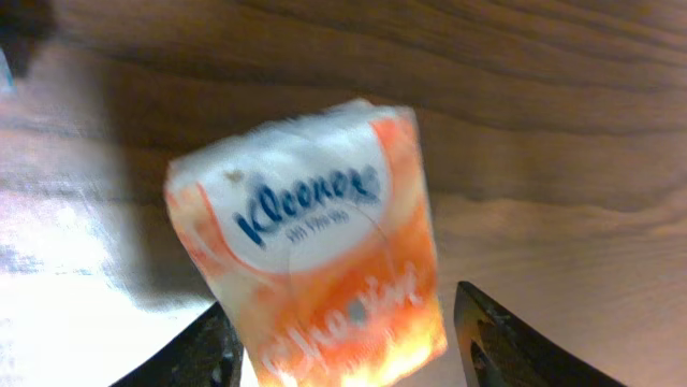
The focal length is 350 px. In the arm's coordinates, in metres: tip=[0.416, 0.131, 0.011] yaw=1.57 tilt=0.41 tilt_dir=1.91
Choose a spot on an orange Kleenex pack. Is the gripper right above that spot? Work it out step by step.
Orange Kleenex pack: at (298, 204)
Where the gripper would land: (339, 319)
Offset right in the image: about -0.013 m
Offset up in the image: about 0.038 m
Image right, in the arm's axes = (cos(yaw), sin(yaw)) = (cos(1.57), sin(1.57)) = (0.001, 1.000)
Image up, in the arm's axes = (-sin(yaw), cos(yaw)) = (-1.000, 0.001)
Move = offset right * image right + offset up * image up = -0.013 * (0.001, 1.000) + 0.038 * (-1.000, 0.001) = (-0.038, -0.013) m
New position = tip + move = (0.416, 0.131) + (-0.038, -0.013) = (0.378, 0.118) m
Length of the move = sqrt((-0.038)^2 + (-0.013)^2) = 0.040 m
Lined up (within 0.02 m)? 0.040 >= 0.02, so no
